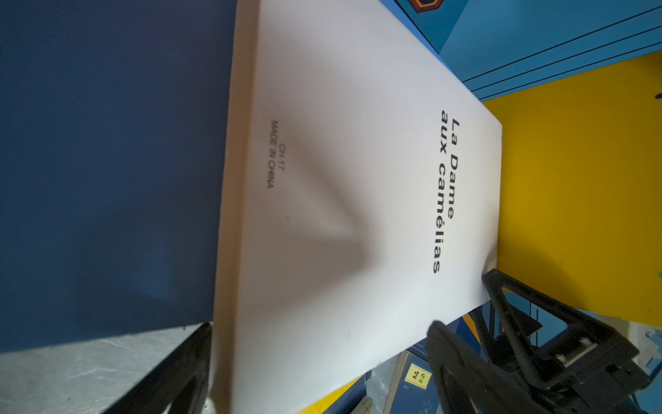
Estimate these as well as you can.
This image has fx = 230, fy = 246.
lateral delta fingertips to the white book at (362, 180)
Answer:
Right: 2.0 centimeters
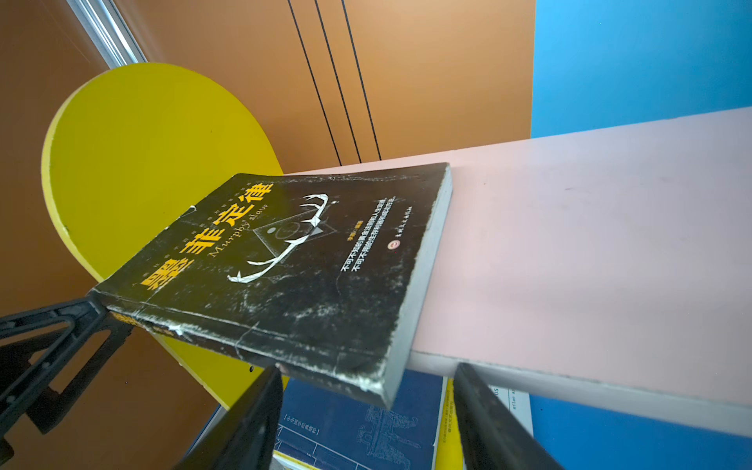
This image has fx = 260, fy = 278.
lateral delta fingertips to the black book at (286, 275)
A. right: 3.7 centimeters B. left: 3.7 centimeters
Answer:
B
